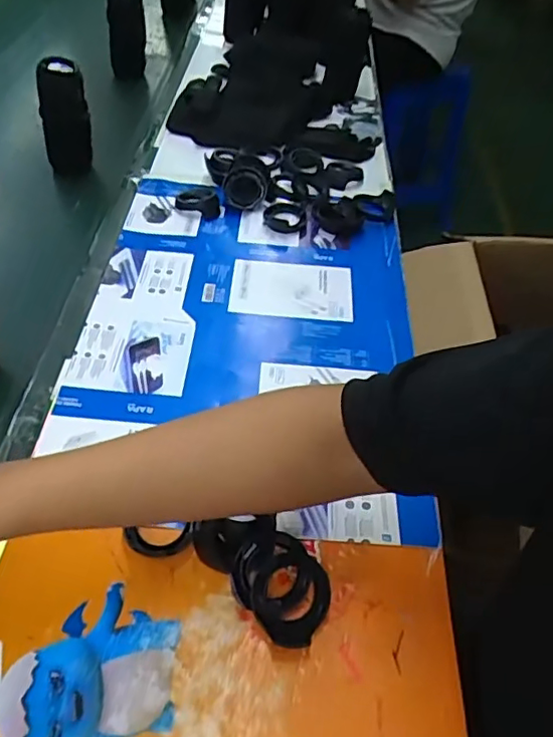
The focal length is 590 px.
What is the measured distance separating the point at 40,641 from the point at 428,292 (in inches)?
29.07

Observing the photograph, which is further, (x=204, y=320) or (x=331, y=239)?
(x=331, y=239)

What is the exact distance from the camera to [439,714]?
0.426 meters

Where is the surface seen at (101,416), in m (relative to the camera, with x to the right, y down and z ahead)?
(-0.174, 0.047, 0.581)

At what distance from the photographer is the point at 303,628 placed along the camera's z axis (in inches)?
17.57

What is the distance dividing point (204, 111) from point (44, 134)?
29.0 cm

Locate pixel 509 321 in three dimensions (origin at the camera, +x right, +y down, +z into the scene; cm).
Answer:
(40.0, -8.0, 100.8)

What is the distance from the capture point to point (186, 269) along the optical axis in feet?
2.438

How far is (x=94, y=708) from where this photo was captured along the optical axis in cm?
41.0

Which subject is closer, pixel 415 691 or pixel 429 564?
pixel 415 691

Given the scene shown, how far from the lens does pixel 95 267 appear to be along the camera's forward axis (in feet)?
2.407

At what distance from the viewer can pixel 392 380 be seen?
0.399 meters

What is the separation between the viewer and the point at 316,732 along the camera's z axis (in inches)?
16.25

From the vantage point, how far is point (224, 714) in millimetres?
415

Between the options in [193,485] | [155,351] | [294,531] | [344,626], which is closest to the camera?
[193,485]

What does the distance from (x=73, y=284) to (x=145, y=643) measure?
1.456ft

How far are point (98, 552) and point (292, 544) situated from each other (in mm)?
163

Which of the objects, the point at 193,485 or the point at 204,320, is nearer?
the point at 193,485

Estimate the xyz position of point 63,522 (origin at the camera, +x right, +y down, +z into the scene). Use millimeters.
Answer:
(-141, 102, 388)

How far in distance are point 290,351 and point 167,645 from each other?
0.332 m

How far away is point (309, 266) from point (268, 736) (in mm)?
527

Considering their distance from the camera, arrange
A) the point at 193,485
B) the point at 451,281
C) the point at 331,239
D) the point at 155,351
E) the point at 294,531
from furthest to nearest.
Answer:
the point at 451,281, the point at 331,239, the point at 155,351, the point at 294,531, the point at 193,485

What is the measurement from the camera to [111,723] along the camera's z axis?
406 millimetres
